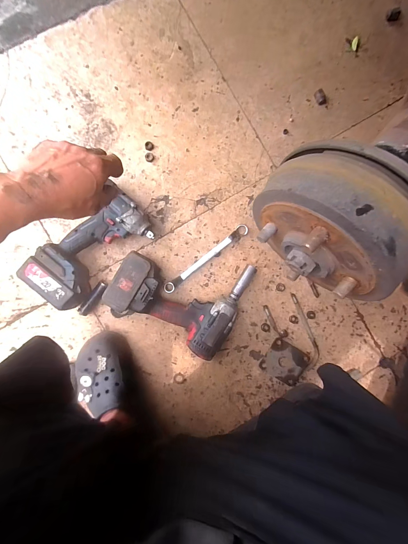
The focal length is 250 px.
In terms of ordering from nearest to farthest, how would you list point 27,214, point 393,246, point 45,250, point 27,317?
1. point 393,246
2. point 27,214
3. point 45,250
4. point 27,317

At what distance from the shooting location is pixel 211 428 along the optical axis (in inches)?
21.34

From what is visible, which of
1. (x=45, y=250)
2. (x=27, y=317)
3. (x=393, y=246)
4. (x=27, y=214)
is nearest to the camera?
(x=393, y=246)

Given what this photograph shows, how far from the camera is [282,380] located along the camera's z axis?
0.554 meters

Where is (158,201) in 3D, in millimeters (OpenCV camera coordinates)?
(-97, -150, 544)

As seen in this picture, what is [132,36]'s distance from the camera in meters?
0.540

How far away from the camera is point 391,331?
57.7 cm

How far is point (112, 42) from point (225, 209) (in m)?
0.424

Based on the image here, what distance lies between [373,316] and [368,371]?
12.4 cm

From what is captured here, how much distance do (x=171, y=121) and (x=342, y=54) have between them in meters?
0.417

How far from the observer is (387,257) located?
7.95 inches

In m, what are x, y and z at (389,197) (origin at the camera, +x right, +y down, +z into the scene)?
(0.143, -0.058, 0.196)

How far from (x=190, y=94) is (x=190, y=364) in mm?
583

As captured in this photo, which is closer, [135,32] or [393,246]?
[393,246]

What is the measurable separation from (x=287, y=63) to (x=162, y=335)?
2.164 ft

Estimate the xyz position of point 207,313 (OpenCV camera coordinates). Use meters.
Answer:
(0.007, 0.081, 0.503)

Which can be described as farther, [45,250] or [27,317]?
[27,317]

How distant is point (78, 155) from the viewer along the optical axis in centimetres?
27.0

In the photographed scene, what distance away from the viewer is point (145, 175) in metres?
0.544

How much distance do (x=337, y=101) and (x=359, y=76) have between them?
0.078m

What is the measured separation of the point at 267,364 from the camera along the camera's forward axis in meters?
0.554

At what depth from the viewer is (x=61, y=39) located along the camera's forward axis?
53.0 centimetres
